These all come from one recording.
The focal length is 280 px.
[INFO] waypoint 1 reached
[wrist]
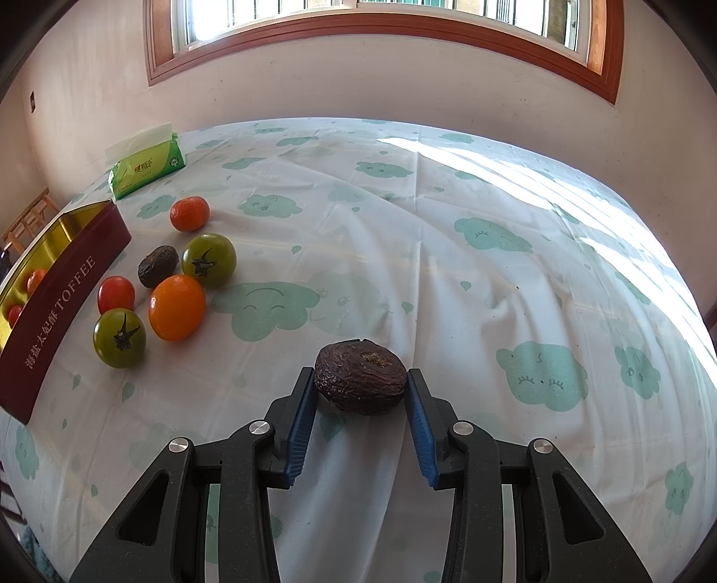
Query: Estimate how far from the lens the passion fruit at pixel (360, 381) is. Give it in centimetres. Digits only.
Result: 10.3
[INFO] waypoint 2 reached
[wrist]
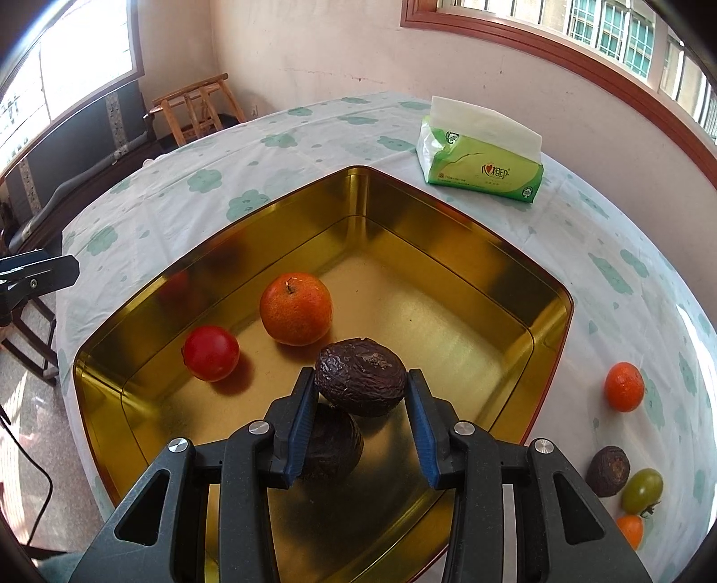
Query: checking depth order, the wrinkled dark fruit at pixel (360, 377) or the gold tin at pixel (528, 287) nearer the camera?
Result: wrinkled dark fruit
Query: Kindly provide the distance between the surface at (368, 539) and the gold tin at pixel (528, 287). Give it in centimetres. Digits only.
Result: 16.6
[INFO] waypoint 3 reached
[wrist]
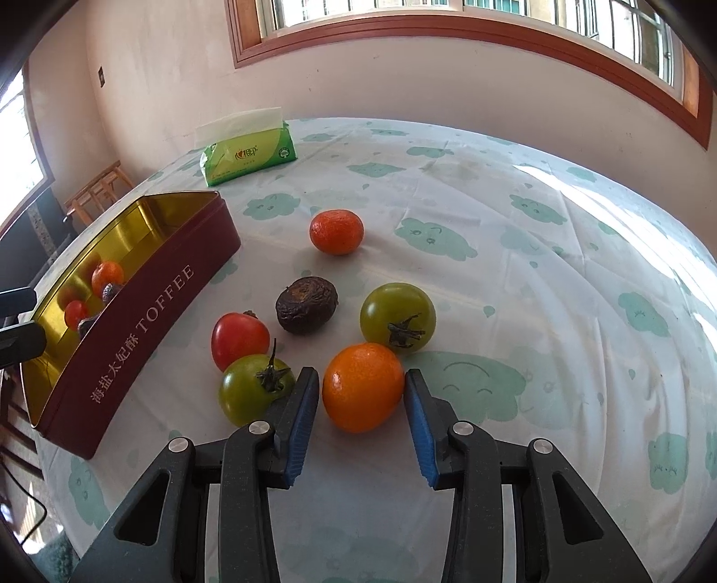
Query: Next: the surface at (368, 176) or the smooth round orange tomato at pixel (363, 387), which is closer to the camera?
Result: smooth round orange tomato at pixel (363, 387)
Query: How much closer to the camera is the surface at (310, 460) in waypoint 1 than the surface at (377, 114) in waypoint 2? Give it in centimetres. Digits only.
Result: 30.3
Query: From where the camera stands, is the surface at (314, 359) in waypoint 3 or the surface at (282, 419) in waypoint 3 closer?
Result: surface at (282, 419) in waypoint 3
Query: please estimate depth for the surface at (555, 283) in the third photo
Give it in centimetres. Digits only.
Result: 16.5
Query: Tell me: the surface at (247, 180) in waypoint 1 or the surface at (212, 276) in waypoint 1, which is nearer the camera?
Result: surface at (212, 276) in waypoint 1
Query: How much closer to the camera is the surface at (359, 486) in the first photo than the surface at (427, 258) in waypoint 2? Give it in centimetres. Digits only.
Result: 10.1
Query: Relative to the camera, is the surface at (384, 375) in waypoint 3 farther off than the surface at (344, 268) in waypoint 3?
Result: no
